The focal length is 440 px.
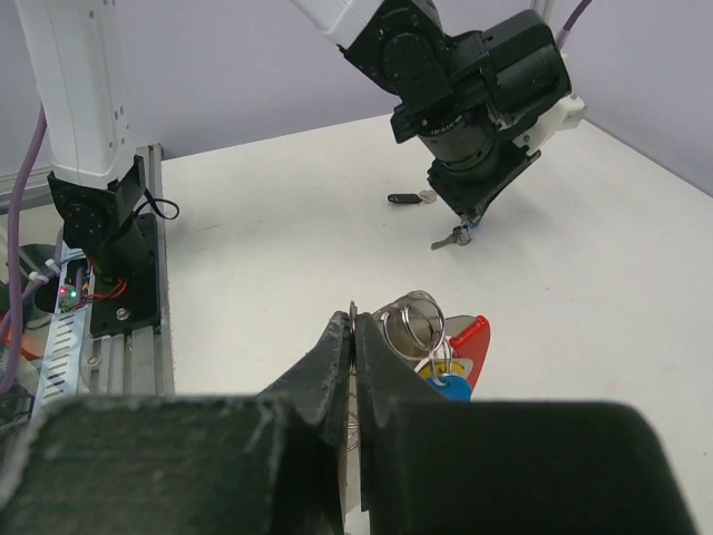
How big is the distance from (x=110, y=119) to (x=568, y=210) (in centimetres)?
53.5

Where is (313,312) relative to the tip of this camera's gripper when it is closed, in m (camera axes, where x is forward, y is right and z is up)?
(0.313, -0.046, -0.027)

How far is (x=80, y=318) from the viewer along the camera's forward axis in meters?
0.472

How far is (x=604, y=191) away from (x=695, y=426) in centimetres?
34.1

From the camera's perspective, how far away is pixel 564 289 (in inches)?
18.59

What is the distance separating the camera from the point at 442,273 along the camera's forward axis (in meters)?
0.496

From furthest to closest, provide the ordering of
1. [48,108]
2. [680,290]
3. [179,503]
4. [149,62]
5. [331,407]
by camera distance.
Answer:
[149,62] → [680,290] → [48,108] → [331,407] → [179,503]

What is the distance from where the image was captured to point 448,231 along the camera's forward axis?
54.8cm

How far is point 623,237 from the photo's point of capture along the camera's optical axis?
1.730 feet

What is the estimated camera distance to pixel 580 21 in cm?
73.2

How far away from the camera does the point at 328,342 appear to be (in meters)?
0.113

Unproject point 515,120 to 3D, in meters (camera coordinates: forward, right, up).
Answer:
(0.340, 0.124, 0.118)

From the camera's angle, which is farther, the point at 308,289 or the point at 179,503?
the point at 308,289

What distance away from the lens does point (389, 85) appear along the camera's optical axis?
32.1 cm

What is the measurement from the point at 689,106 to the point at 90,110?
29.03 inches

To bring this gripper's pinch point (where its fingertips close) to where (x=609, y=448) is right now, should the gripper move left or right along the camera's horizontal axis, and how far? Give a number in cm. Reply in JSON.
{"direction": "right", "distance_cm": 2.0}

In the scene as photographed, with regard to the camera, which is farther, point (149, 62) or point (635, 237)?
point (149, 62)

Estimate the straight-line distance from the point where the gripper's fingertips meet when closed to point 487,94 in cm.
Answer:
25.6

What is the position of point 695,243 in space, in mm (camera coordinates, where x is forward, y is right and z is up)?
(516, 406, 33)

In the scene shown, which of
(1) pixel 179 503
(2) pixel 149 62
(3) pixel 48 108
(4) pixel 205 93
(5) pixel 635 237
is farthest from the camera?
(4) pixel 205 93

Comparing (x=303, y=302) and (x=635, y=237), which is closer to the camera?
(x=303, y=302)

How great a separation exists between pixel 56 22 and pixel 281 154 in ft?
1.288

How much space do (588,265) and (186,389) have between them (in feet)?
1.479

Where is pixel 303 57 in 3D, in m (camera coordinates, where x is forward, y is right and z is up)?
(0.727, -0.092, 0.359)

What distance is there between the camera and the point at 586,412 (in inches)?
1.32

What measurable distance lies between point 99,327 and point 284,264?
8.12 inches

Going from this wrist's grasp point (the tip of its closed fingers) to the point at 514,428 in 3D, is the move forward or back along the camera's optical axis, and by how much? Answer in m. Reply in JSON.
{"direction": "back", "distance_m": 0.117}
